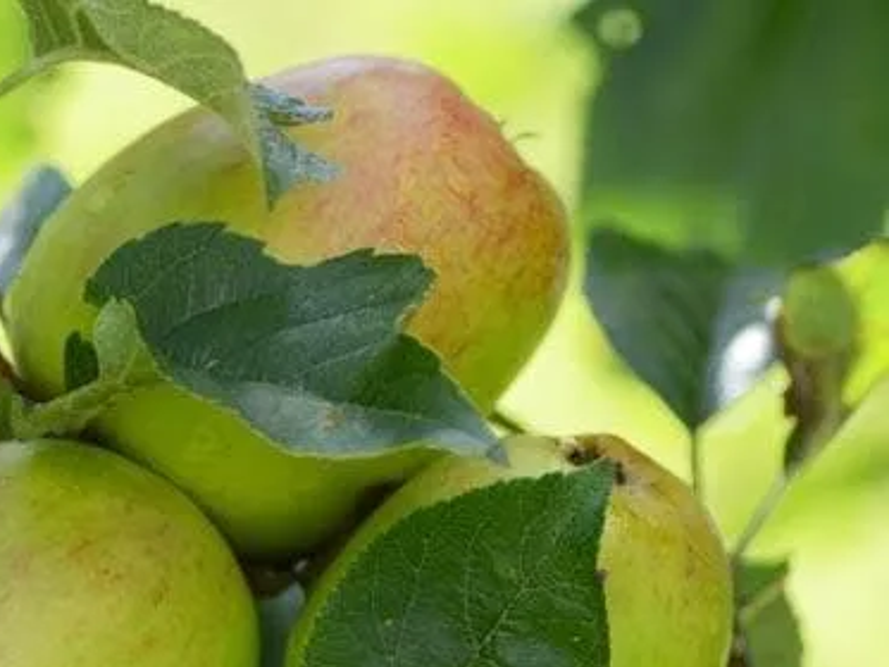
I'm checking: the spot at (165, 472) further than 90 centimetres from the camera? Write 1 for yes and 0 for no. 0
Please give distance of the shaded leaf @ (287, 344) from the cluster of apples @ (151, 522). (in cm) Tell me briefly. Looks like 4.0 centimetres.
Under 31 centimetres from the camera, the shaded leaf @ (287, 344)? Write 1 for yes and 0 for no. 0
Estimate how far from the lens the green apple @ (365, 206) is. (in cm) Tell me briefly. I'd say 56.1 centimetres.
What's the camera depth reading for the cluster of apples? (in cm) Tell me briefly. Roughly 55.6 centimetres.
